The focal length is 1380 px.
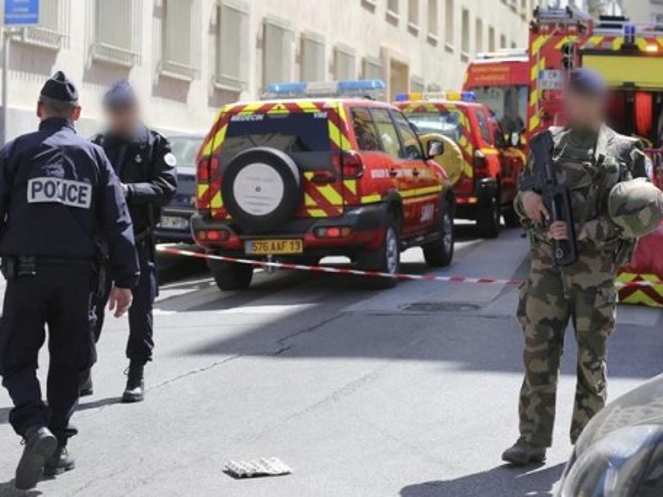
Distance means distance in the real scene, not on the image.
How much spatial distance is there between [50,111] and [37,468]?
1.64 meters

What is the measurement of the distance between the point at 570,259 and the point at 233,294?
8081mm

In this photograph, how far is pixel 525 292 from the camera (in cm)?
655

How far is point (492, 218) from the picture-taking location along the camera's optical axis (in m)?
20.2

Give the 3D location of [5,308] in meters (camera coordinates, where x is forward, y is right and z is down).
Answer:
(6.23, -1.46, 0.27)

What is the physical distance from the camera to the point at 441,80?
44.7 meters

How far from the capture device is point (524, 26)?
195 feet

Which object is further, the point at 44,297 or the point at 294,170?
the point at 294,170

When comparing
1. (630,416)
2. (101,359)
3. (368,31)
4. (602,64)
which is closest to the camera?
(630,416)

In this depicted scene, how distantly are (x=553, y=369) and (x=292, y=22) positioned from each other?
80.2ft

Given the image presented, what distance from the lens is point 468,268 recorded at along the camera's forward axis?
16.1 m

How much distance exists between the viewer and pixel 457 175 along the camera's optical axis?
19355mm

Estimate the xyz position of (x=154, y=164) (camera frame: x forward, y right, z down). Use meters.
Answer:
(8.35, -1.06, -0.50)

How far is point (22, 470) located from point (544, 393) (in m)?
2.41

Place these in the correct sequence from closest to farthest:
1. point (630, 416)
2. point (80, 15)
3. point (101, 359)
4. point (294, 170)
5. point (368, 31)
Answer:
point (630, 416) < point (101, 359) < point (294, 170) < point (80, 15) < point (368, 31)

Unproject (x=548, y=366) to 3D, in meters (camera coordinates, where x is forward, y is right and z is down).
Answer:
(6.48, 1.02, 0.56)

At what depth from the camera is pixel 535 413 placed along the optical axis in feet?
21.4

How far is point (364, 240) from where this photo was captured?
13.2 meters

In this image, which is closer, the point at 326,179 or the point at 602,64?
the point at 326,179

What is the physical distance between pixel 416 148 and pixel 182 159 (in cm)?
351

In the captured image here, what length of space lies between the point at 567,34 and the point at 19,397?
36.2ft

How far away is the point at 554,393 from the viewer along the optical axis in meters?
6.54

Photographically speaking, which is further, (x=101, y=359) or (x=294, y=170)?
(x=294, y=170)
